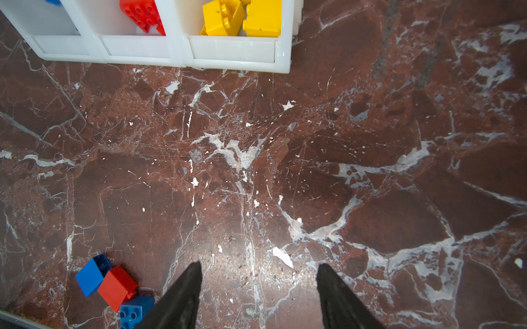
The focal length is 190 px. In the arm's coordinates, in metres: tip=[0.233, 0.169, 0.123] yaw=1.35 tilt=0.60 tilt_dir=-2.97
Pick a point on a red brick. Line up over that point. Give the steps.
Red brick: pixel (117, 287)
Where the gripper would land: (281, 222)
Error right in the picture ~ -0.204 m
Error up in the picture ~ -0.081 m
Picture right, in the arm's axes = (cos(yaw), sin(yaw)) = (cos(1.35), sin(1.35)) = (0.219, 0.976)
Picture up, in the arm's axes = (-sin(yaw), cos(yaw)) = (-0.976, 0.219)
Move = error right * picture right + error up * picture up = -0.204 * (0.219, 0.976) + (-0.081) * (-0.976, 0.219) = (0.034, -0.217) m
Target = tip + move = (0.233, 0.169) + (0.034, -0.217) = (0.267, -0.048) m
Length of the move = sqrt(0.034**2 + (-0.217)**2) = 0.220 m
Lined up before the move (within 0.02 m)? 0.220 >= 0.02, so no
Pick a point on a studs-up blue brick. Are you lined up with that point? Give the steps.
Studs-up blue brick: pixel (133, 311)
Where the gripper would land: (281, 222)
Error right in the picture ~ -0.170 m
Error up in the picture ~ -0.100 m
Picture right, in the arm's axes = (cos(yaw), sin(yaw)) = (cos(1.35), sin(1.35)) = (0.219, 0.976)
Picture up, in the arm's axes = (-sin(yaw), cos(yaw)) = (-0.976, 0.219)
Move = error right * picture right + error up * picture up = -0.170 * (0.219, 0.976) + (-0.100) * (-0.976, 0.219) = (0.060, -0.188) m
Target = tip + move = (0.233, 0.169) + (0.060, -0.188) = (0.293, -0.019) m
Length of the move = sqrt(0.060**2 + (-0.188)**2) = 0.197 m
Lined up (within 0.02 m)? 0.197 >= 0.02, so no
